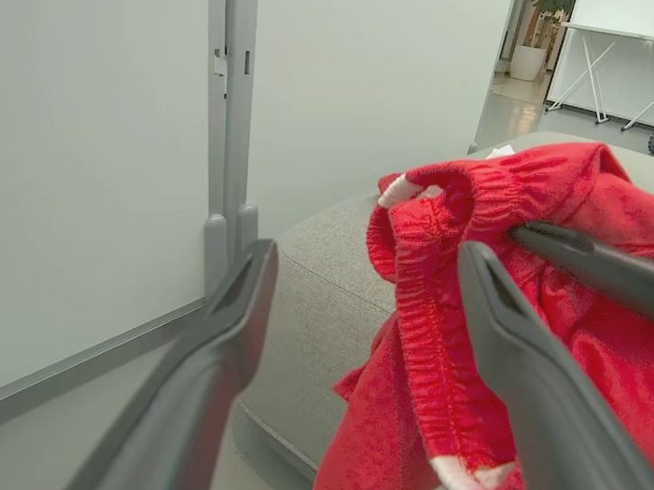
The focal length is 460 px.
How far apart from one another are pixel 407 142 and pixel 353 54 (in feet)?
1.160

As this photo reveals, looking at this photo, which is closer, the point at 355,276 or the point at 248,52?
the point at 355,276

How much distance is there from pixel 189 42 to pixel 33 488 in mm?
606

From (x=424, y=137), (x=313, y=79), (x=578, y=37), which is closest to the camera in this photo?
(x=313, y=79)

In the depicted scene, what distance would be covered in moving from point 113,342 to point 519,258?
700 millimetres

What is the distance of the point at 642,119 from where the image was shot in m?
3.272

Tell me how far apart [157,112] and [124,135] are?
0.181 feet

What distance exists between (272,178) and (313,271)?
39.6 cm

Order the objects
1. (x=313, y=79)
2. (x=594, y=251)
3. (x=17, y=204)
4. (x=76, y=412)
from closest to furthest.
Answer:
(x=594, y=251), (x=17, y=204), (x=76, y=412), (x=313, y=79)

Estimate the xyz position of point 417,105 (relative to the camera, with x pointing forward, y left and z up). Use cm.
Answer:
(112.6, -23.2, 35.5)

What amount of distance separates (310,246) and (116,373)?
45.0 centimetres

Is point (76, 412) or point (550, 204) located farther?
point (76, 412)

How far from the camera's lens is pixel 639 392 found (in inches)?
5.79

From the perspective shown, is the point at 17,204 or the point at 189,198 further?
the point at 189,198

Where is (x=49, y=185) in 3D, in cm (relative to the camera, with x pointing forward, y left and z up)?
(55.7, 33.0, 7.2)

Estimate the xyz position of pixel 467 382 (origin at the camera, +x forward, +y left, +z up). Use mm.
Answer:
(159, -50, -49)

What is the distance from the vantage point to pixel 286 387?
0.506 meters

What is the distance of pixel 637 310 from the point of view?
0.500ft

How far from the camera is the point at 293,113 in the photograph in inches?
32.11

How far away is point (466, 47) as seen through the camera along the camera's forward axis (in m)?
1.194

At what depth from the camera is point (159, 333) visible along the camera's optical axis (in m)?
0.840

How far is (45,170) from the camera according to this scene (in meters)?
0.545

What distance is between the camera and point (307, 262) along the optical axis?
0.500 metres
